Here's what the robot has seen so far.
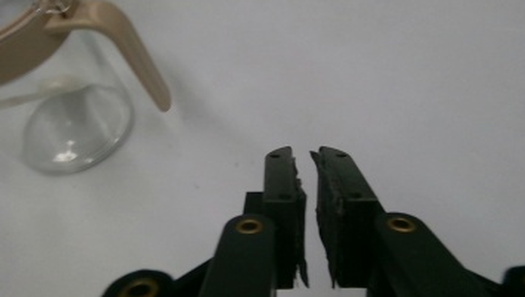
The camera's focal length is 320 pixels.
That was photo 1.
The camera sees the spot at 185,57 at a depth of 0.253 meters.
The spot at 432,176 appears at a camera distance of 0.184 meters.
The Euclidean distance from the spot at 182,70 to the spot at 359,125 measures 0.137 meters.
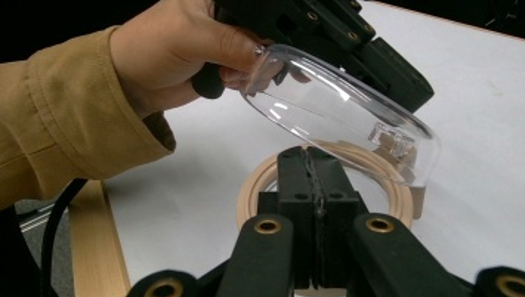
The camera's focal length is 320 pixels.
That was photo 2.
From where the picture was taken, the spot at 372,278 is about 0.059 meters away.
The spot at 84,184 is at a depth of 0.325 meters.
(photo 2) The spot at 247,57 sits 0.166 meters from the camera.
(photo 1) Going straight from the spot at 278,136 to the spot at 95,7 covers 0.120 meters.
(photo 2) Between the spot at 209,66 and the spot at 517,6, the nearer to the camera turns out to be the spot at 209,66.
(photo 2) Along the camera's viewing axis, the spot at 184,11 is 0.174 meters out.
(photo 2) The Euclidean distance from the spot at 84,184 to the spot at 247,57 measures 0.246 meters.
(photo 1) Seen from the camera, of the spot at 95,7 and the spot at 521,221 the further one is the spot at 521,221.
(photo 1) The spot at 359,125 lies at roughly 0.207 meters from the camera.
